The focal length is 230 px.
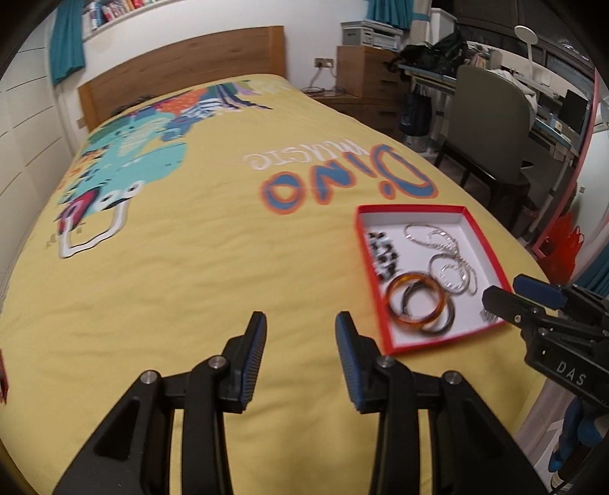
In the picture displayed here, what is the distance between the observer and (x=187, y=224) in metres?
0.353

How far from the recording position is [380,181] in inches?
16.10

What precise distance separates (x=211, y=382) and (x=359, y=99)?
183.2 centimetres

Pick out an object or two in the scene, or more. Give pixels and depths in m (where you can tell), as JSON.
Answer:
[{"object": "grey chair", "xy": [490, 126]}, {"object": "red-rimmed white box", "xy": [410, 208], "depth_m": 0.329}, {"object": "amber bangle", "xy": [391, 305]}, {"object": "wooden headboard", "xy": [182, 72], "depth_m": 1.075}, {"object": "dark beaded bracelet", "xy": [384, 255]}]

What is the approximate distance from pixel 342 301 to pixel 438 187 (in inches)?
14.02

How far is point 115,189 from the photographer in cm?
45.9

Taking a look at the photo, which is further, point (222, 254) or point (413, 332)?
point (222, 254)

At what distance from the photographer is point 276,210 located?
0.369m

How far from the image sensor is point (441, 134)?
146.4 cm

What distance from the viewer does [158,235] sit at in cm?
34.0

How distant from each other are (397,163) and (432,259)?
0.283 metres

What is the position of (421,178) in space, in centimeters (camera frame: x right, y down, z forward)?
(26.2, -17.1, 44.1)

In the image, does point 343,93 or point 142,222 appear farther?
point 343,93

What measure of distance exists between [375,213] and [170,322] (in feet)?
1.048

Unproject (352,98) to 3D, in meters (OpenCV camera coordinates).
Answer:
(0.367, -1.134, 1.375)

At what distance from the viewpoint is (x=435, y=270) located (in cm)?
29.3

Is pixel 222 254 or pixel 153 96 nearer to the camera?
pixel 222 254

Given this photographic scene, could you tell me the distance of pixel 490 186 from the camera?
2.366ft
